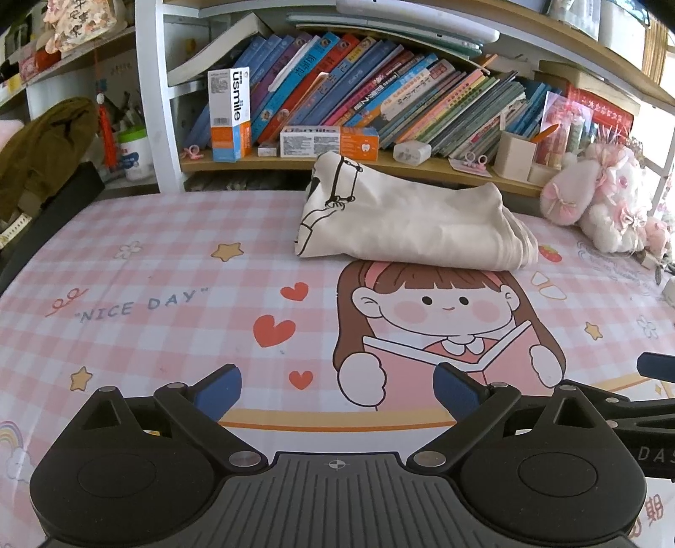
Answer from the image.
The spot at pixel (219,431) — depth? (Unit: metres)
Close to 0.067 metres.
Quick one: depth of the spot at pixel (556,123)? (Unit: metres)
Looks like 0.390 metres.
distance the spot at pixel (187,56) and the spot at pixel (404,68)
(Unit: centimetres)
About 38.3 centimetres.
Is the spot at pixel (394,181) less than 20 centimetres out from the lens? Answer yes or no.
No.
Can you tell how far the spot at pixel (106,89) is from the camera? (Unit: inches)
It's 20.3 inches away.
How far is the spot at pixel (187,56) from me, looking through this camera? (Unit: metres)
0.405 metres.
